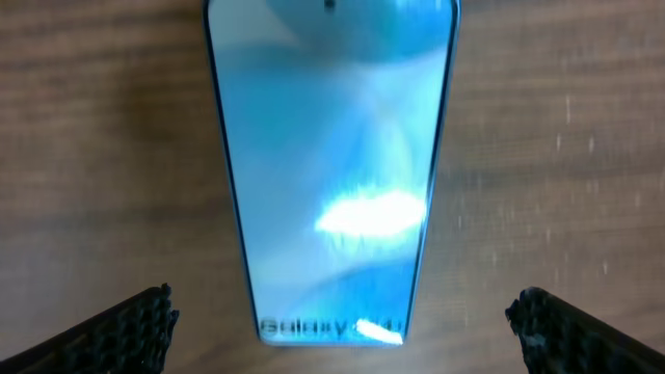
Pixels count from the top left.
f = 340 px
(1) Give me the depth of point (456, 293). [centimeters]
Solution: around 17.2 centimeters
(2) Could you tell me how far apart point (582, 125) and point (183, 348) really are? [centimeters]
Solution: around 22.3 centimeters
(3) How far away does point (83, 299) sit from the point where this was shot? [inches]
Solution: around 6.8 inches
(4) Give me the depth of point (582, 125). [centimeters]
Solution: around 13.0 centimeters
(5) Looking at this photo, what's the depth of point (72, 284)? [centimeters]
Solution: around 16.6 centimeters
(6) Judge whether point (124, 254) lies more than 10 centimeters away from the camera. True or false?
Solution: true
